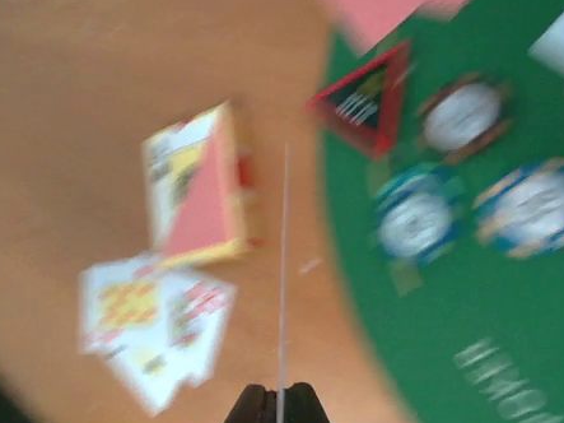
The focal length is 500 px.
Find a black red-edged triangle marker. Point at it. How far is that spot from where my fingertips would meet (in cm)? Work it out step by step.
Where the fingertips would meet: pixel (281, 413), depth ~ 9.5 cm
Black red-edged triangle marker: pixel (360, 106), depth ~ 27.1 cm
Ahead = object depth - fingertip depth = 27.1 - 9.5 = 17.6 cm
Right of the fingertips ~ 4.5 cm
Down from the fingertips ~ -10.4 cm
Total distance = sqrt(ahead**2 + right**2 + down**2) = sqrt(17.6**2 + 4.5**2 + (-10.4)**2) = 20.9 cm
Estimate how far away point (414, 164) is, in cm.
26.2
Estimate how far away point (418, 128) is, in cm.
26.3
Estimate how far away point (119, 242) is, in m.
0.371
